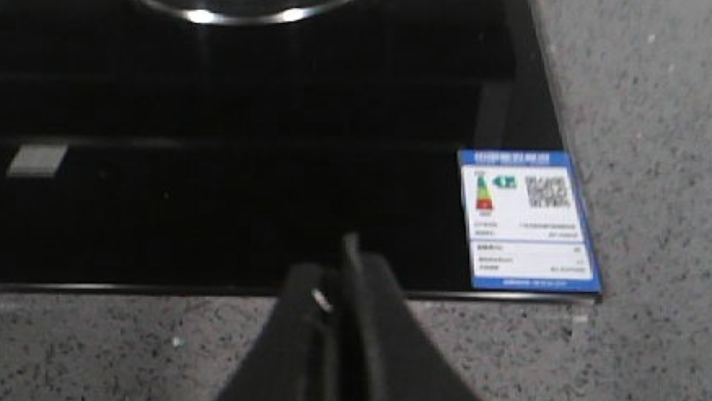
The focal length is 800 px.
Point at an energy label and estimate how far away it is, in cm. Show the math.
Position in the image: (527, 220)
Edges: (466, 228), (586, 218)
Span in pixels = √((586 − 466)² + (228 − 218)²) = 120 px
Real span ≈ 4.7 cm
Depth = focal length × real span ÷ span in pixels = 800 × 4.7 ÷ 120 = 31.3 cm
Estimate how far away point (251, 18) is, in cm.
39.5
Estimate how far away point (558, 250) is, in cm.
30.3
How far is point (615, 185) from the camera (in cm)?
33.4
